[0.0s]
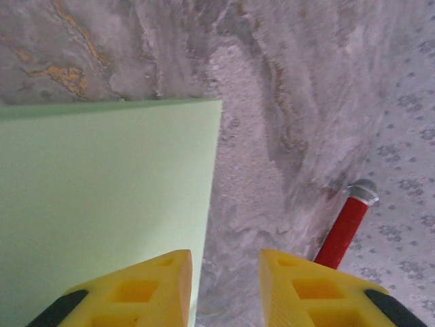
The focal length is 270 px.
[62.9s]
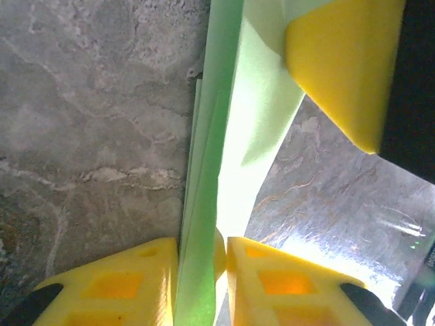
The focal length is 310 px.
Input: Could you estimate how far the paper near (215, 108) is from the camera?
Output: 8.9 centimetres
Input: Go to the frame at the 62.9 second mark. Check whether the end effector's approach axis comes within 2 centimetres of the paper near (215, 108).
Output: No
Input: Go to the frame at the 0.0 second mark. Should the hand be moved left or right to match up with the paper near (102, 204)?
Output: Left
